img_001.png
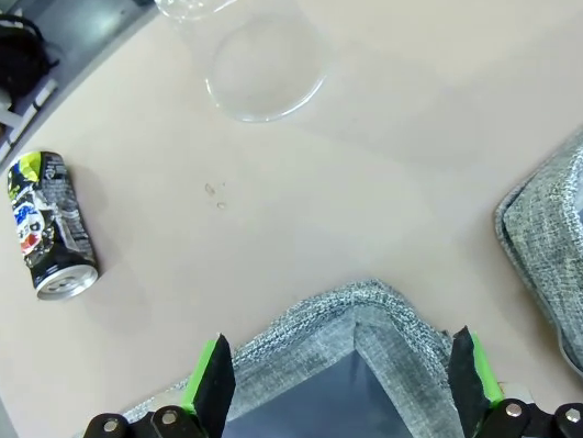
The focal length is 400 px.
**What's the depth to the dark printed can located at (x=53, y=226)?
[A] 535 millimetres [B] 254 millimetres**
B

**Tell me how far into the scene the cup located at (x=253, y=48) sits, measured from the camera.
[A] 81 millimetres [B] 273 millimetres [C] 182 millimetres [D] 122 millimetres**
B

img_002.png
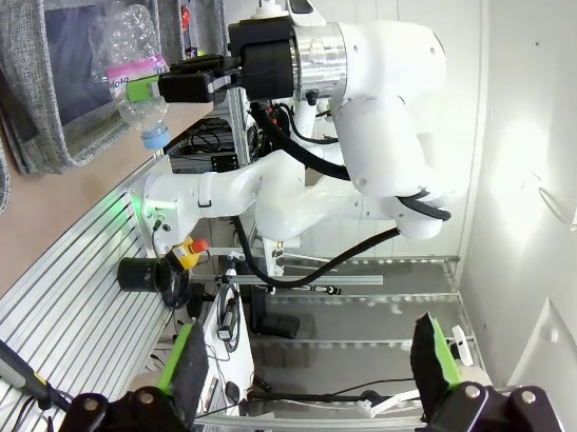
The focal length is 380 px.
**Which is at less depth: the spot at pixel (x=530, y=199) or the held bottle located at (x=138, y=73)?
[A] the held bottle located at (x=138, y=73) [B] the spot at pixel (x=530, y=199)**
A

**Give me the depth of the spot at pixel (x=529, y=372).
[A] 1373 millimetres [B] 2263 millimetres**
B

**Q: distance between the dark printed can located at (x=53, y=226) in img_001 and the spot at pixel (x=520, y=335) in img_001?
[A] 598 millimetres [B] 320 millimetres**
B

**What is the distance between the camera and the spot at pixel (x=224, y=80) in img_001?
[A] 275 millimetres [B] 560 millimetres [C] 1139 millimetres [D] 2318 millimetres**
A

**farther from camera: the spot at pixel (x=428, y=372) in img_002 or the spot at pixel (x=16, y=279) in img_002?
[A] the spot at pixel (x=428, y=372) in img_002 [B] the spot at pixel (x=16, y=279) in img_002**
B

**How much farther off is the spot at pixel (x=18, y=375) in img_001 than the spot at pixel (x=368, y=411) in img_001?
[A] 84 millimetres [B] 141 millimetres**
A

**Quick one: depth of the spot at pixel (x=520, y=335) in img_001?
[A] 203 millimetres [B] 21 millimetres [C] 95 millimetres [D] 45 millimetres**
A

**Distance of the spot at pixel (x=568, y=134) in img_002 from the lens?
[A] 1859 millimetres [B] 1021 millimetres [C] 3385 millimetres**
A

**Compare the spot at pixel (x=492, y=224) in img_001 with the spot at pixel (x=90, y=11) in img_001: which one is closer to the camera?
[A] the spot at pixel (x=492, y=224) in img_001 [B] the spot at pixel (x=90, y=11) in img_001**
A

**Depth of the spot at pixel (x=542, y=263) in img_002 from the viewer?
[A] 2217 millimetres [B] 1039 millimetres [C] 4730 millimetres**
A

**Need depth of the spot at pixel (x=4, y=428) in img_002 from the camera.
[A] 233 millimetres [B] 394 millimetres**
B

